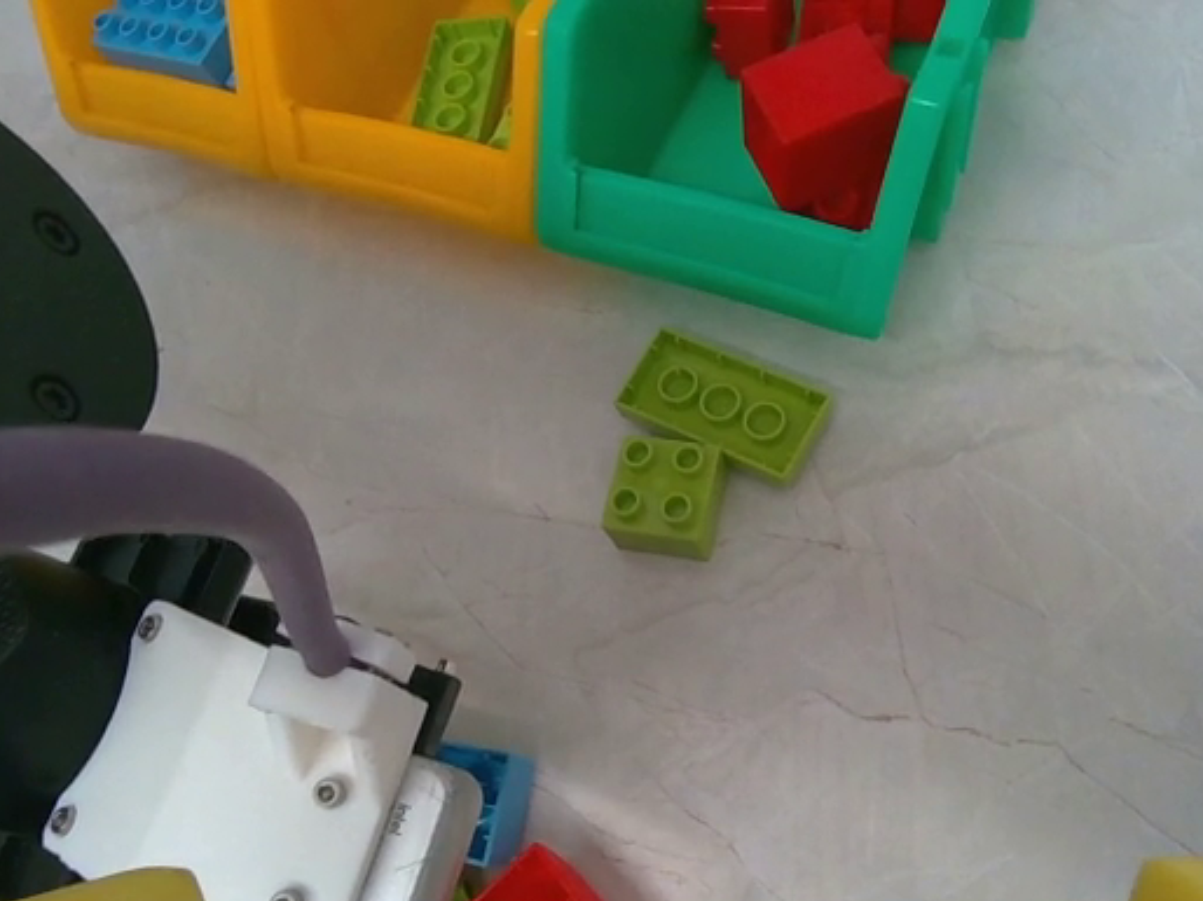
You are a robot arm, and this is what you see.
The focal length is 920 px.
More than 7.2 cm wide: is that true of the square lime brick seen at (663, 509)? (yes/no)
Answer: No
At what distance from the camera does the square lime brick seen at (663, 509) appear? No need to be exact.
Answer: 27 cm
Work out how far the square lime brick seen at (663, 509) is from the lime green brick seen at (698, 391). No need to be exact.
Answer: 5 cm
